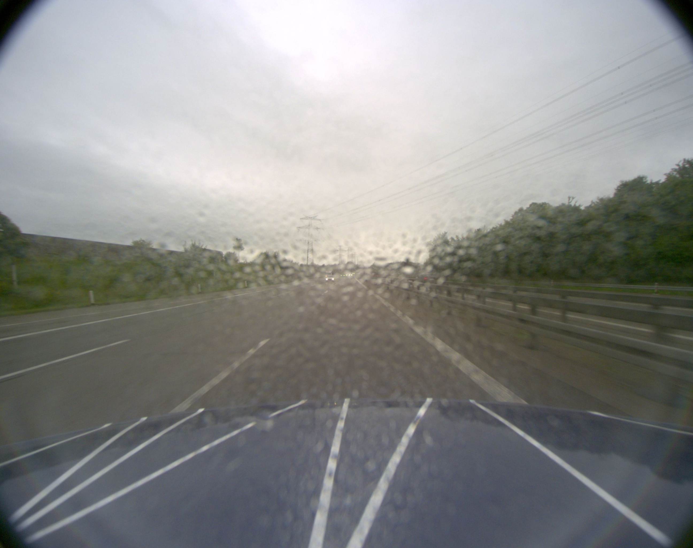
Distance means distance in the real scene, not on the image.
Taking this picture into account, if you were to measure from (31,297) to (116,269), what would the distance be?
9382 millimetres

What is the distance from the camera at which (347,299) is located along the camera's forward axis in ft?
52.1

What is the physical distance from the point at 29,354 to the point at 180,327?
10.5 feet

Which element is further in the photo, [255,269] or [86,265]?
[255,269]

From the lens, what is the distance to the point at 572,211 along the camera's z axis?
3803cm

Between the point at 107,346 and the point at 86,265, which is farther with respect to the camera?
the point at 86,265

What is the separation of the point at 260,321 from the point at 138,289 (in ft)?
75.8

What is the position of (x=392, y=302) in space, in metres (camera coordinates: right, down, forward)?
(2.55, 1.45, 13.87)

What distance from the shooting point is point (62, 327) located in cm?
913

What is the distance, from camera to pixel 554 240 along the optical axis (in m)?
38.2

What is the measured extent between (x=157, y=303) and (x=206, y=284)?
1685 centimetres

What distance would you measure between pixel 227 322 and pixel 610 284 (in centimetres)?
4276

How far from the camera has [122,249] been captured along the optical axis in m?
27.7

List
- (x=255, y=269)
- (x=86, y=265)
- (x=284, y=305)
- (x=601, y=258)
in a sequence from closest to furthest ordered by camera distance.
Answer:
1. (x=284, y=305)
2. (x=86, y=265)
3. (x=601, y=258)
4. (x=255, y=269)

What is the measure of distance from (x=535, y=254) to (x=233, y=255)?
6083cm

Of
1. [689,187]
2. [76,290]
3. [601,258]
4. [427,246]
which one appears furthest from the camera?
[427,246]

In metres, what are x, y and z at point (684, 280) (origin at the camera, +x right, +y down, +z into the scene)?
(34.00, 0.34, 24.61)

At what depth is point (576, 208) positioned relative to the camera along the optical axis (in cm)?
3750

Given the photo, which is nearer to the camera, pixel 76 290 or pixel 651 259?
pixel 76 290

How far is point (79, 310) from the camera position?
14.7 m

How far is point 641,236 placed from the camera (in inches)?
1121

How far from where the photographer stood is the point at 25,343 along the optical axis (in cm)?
689

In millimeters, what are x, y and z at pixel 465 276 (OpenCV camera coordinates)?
(25762, -182, 53206)
